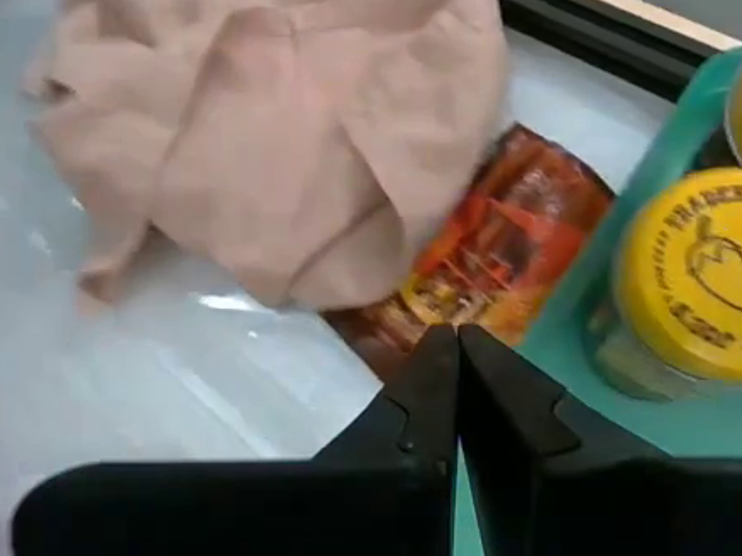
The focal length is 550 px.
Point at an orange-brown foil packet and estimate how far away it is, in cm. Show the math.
Location: (487, 250)
Edge pixels: (376, 373), (585, 162)
Apparent size = √((585 - 376)² + (373 - 162)²) = 297 px
Actual size ≈ 12.7 cm
Depth = focal length × actual size / apparent size = 550 × 12.7 / 297 = 23.5 cm
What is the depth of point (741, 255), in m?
0.119
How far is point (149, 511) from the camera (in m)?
0.035
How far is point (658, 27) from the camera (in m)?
0.255
